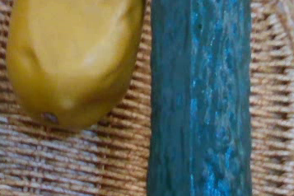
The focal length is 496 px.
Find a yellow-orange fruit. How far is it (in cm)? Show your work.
Pixel: (73, 31)
Opposite edges: (9, 25), (139, 39)
Apparent span = √((139 − 9)² + (39 − 25)²) = 131 px
Real span ≈ 5.0 cm
Depth = focal length × real span / apparent span = 496 × 5.0 / 131 = 18.9 cm
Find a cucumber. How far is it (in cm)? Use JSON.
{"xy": [200, 114], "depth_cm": 14.9}
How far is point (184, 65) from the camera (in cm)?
15.2
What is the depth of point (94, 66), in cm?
18.4
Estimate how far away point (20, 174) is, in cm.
22.8
